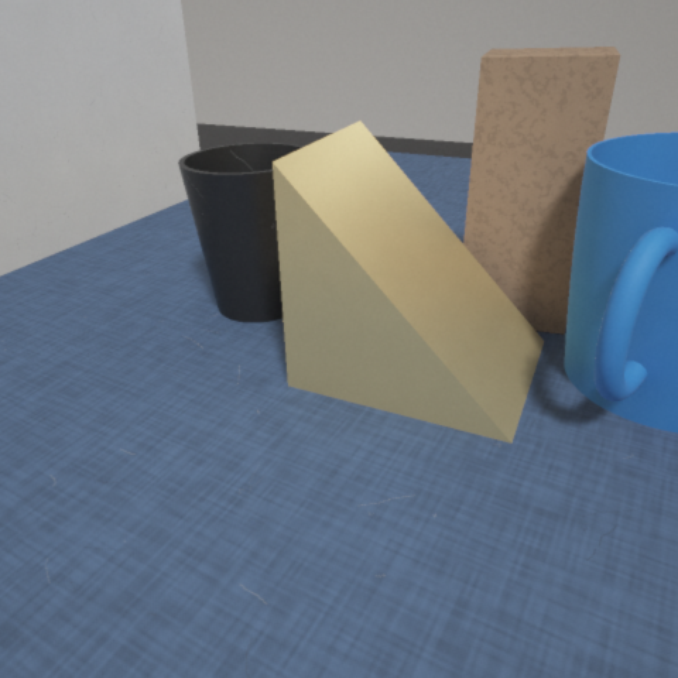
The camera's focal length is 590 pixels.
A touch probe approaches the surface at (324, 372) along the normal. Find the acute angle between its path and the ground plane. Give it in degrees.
0
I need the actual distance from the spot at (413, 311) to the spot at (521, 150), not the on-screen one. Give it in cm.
10
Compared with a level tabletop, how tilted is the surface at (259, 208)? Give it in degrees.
83
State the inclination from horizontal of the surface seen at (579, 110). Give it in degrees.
90
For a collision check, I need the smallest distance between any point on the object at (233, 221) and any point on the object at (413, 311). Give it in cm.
2
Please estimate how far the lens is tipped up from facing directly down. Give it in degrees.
60
